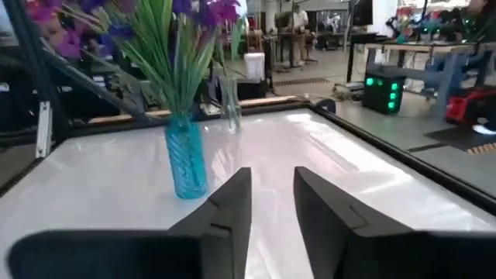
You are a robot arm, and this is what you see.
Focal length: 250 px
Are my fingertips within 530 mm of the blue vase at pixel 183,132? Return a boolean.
true
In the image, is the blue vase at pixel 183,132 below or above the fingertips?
above
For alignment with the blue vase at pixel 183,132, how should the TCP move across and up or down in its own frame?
left by 105 mm / down by 68 mm
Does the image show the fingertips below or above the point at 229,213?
above
